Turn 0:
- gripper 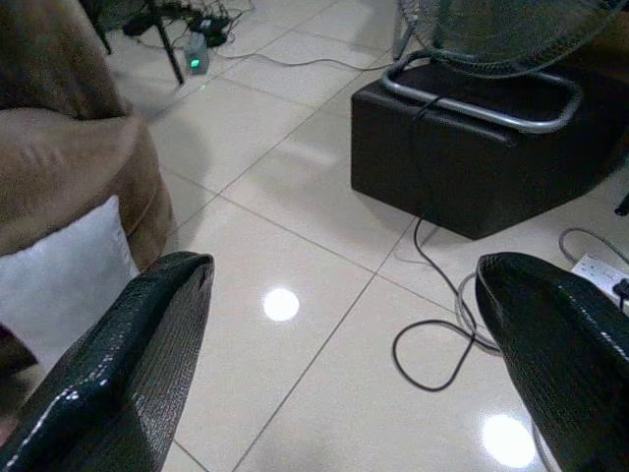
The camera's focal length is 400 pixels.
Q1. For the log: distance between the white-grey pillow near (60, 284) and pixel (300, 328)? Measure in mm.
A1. About 463 millimetres.

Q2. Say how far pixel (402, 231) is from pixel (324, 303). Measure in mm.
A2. I get 282 millimetres.

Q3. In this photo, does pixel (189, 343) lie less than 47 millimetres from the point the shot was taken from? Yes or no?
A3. no

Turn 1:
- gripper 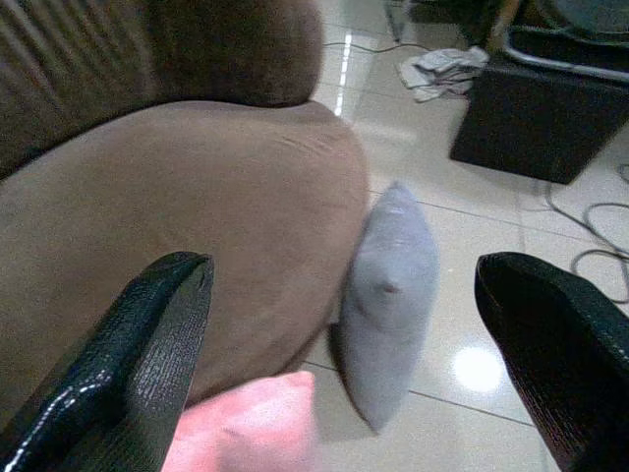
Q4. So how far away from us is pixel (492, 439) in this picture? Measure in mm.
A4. The camera is 756 millimetres from pixel (492, 439).

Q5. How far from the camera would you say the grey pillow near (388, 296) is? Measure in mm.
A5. Its depth is about 530 millimetres.

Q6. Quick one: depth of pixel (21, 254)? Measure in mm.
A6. It's about 518 millimetres away.

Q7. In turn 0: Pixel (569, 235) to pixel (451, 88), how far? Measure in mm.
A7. About 462 millimetres apart.

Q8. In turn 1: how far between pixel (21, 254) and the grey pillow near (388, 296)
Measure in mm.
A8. Approximately 480 millimetres.

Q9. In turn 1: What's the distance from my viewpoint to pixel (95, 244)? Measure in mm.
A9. Depth: 517 millimetres.

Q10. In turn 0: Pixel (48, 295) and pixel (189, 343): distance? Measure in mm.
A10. Roughly 641 millimetres in a straight line.

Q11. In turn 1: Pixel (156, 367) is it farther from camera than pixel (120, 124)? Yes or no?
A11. no

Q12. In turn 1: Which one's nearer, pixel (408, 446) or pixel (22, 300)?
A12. Going with pixel (22, 300).

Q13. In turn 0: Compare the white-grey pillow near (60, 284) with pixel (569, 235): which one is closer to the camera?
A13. The white-grey pillow near (60, 284), I think.

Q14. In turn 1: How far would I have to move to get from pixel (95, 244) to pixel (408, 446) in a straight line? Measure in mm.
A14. Approximately 634 millimetres.

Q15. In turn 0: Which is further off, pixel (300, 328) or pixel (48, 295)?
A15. Pixel (300, 328), by depth.

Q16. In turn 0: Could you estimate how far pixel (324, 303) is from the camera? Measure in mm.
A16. Roughly 910 millimetres.

